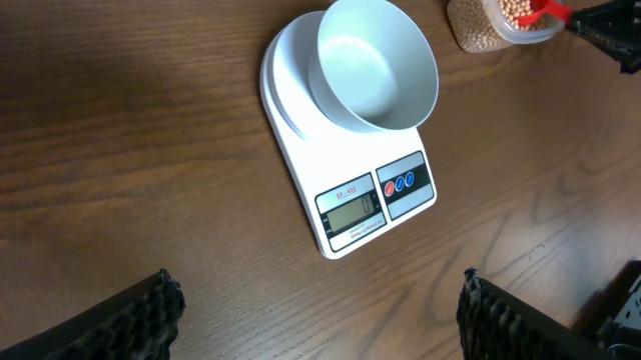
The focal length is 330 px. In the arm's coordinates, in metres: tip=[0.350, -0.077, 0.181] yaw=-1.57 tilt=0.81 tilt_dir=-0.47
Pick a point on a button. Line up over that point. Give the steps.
Button: pixel (411, 174)
Where the gripper would land: (217, 272)
Gap right in the image ≈ 0.186 m
Gap up in the image ≈ 0.100 m
Image right, in the arm's axes = (cos(yaw), sin(yaw)) = (cos(-1.57), sin(-1.57)) = (0.001, -1.000)
Image up, in the arm's axes = (-sin(yaw), cos(yaw)) = (1.000, 0.001)
Move = gap right × image right + gap up × image up = 0.186 × (0.001, -1.000) + 0.100 × (1.000, 0.001) = (0.100, -0.186) m
New position = tip + move = (0.350, -0.077) + (0.100, -0.186) = (0.450, -0.263) m
Distance to move = √(0.100² + (-0.186)²) = 0.211 m
Already lined up (within 0.02 m)? 0.211 ≥ 0.02, so no
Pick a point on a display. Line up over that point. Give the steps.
Display: pixel (357, 209)
Where the gripper would land: (217, 272)
Gap right in the image ≈ 0.120 m
Gap up in the image ≈ 0.058 m
Image right, in the arm's axes = (cos(yaw), sin(yaw)) = (cos(-1.57), sin(-1.57)) = (0.001, -1.000)
Image up, in the arm's axes = (-sin(yaw), cos(yaw)) = (1.000, 0.001)
Move = gap right × image right + gap up × image up = 0.120 × (0.001, -1.000) + 0.058 × (1.000, 0.001) = (0.058, -0.120) m
New position = tip + move = (0.350, -0.077) + (0.058, -0.120) = (0.408, -0.197) m
Distance to move = √(0.058² + (-0.120)²) = 0.133 m
Already lined up (within 0.02 m)? 0.133 ≥ 0.02, so no
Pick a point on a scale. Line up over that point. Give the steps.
Scale: pixel (362, 174)
Where the gripper would land: (217, 272)
Gap right in the image ≈ 0.123 m
Gap up in the image ≈ 0.091 m
Image right, in the arm's axes = (cos(yaw), sin(yaw)) = (cos(-1.57), sin(-1.57)) = (0.001, -1.000)
Image up, in the arm's axes = (-sin(yaw), cos(yaw)) = (1.000, 0.001)
Move = gap right × image right + gap up × image up = 0.123 × (0.001, -1.000) + 0.091 × (1.000, 0.001) = (0.091, -0.123) m
New position = tip + move = (0.350, -0.077) + (0.091, -0.123) = (0.441, -0.200) m
Distance to move = √(0.091² + (-0.123)²) = 0.153 m
Already lined up (within 0.02 m)? 0.153 ≥ 0.02, so no
